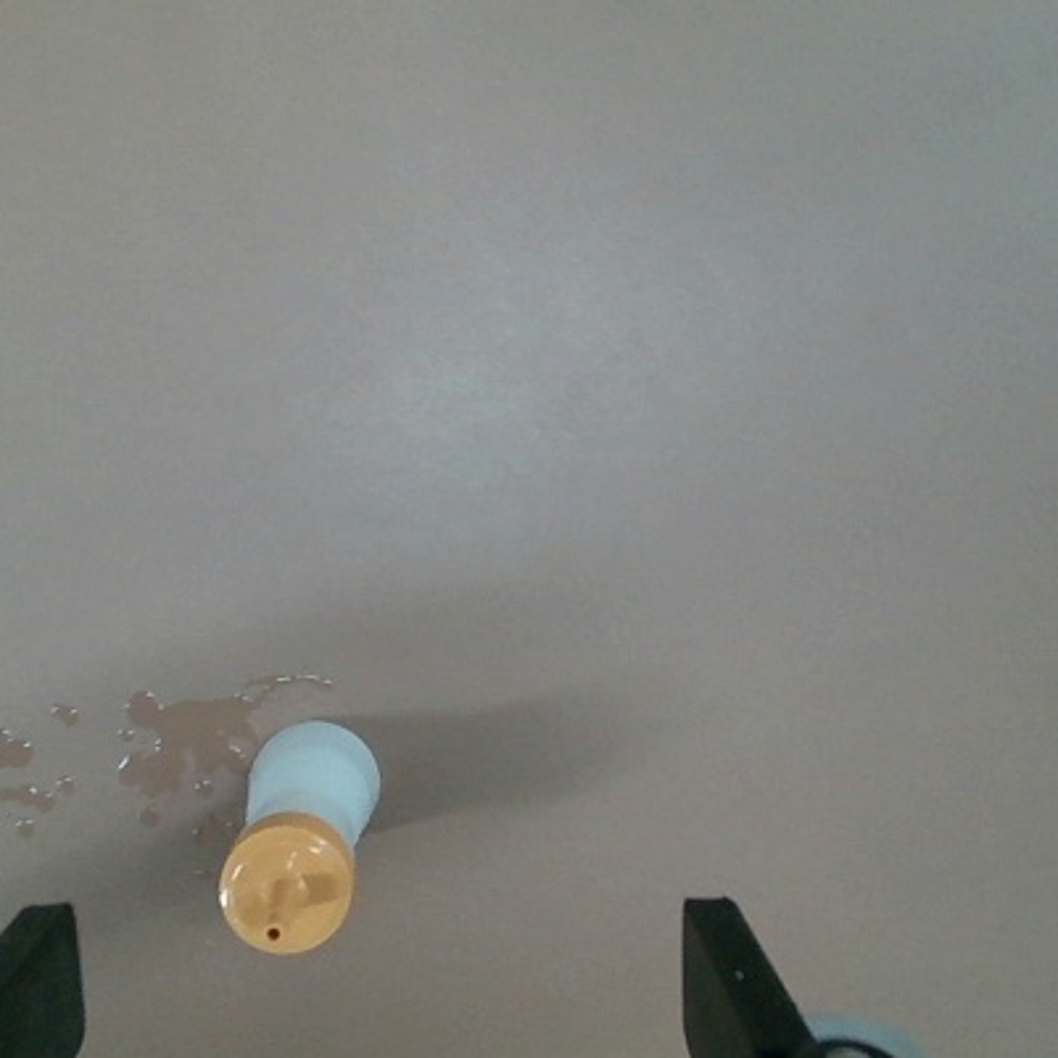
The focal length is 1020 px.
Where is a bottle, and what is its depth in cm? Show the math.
Pixel: (283, 887)
Endpoints: (245, 824), (352, 851)
Size in the image = sqrt((352 - 245)^2 + (851 - 824)^2) = 110 px
Actual size: about 4.6 cm
Depth = focal length * actual size / size in the image = 1020 * 4.6 / 110 = 42.7 cm
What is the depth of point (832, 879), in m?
0.59
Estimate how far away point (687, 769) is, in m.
0.58
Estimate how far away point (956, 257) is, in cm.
57.1
